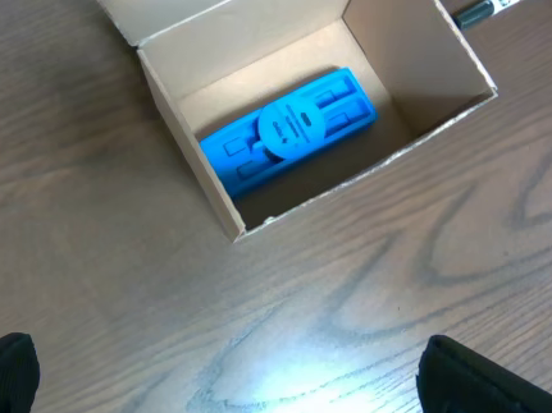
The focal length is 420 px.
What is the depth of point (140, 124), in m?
0.36
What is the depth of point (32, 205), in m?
0.34
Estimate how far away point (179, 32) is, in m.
0.28
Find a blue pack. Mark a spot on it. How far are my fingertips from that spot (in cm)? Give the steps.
Where the fingertips would meet: pixel (220, 357), depth ≈ 9.5 cm
Blue pack: pixel (325, 111), depth ≈ 33.9 cm
Forward = object depth - fingertip depth = 33.9 - 9.5 = 24.4 cm
Right of the fingertips ≈ 8.4 cm
Down from the fingertips ≈ -11.4 cm
Total distance = √(forward² + right² + down²) = √(24.4² + 8.4² + (-11.4)²) = 28.2 cm
